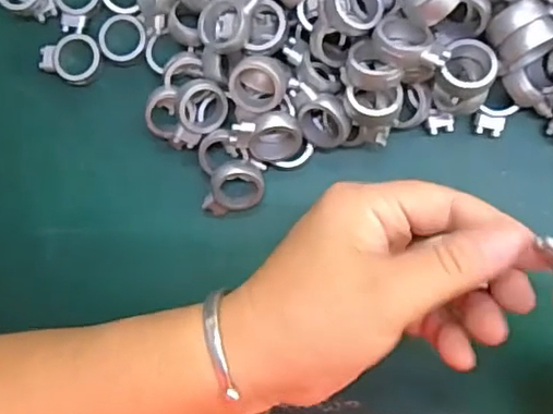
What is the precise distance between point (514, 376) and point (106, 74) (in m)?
0.259

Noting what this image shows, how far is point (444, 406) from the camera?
12.73 inches

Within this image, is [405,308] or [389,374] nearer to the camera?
[405,308]

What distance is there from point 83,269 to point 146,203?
50 mm

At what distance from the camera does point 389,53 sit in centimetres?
28.1

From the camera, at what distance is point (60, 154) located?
344mm

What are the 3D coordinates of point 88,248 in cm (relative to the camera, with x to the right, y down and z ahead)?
(-10.3, 2.3, 34.1)

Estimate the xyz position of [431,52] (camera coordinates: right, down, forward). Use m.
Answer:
(0.066, -0.067, 0.279)

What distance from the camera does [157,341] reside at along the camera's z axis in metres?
0.244

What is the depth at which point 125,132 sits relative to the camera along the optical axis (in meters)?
0.341

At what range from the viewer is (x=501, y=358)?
320mm

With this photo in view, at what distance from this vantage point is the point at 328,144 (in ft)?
1.026

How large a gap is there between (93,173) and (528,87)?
8.84 inches

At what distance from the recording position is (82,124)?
1.125 ft

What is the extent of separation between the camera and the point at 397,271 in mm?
227

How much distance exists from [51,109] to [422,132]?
19.9cm

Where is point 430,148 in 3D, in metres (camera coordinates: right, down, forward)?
(0.076, -0.030, 0.327)

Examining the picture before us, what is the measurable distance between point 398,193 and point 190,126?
0.120 meters

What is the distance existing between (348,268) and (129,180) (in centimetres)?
15.9
